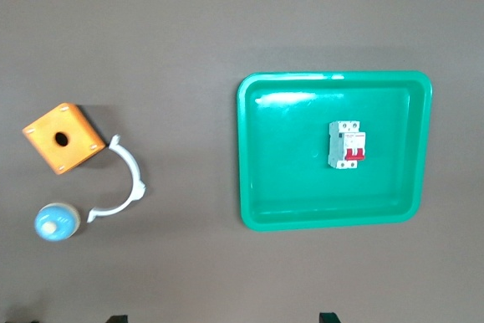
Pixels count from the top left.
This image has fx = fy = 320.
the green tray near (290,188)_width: 328mm
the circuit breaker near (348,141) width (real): 59mm
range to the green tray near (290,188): 586mm
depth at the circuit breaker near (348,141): 512mm
